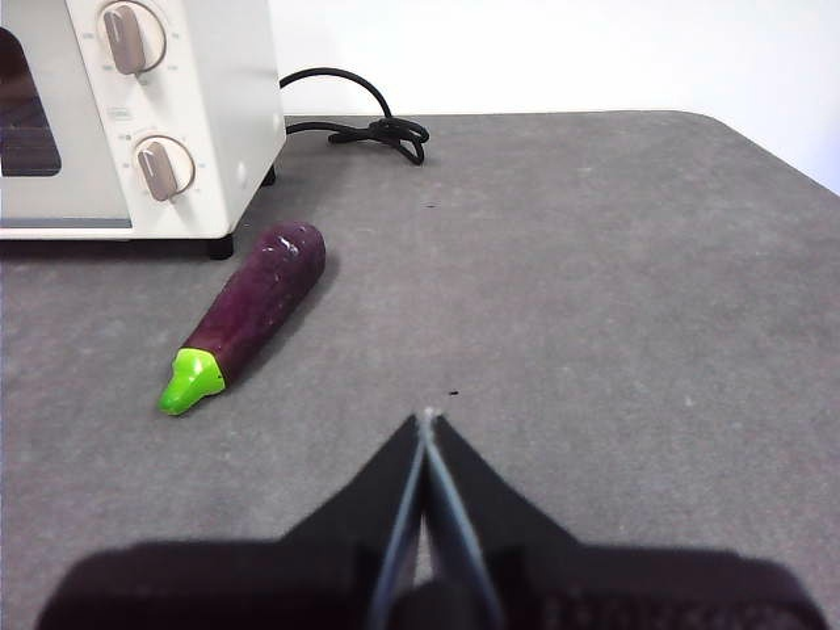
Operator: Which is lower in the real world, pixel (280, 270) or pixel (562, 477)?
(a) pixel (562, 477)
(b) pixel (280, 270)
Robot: (a) pixel (562, 477)
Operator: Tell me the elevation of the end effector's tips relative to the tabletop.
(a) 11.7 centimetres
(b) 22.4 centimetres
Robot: (a) 11.7 centimetres
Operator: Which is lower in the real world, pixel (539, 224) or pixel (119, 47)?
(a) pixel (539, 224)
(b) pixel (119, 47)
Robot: (a) pixel (539, 224)
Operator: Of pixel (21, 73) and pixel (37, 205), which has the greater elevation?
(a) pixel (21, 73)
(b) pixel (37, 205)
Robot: (a) pixel (21, 73)
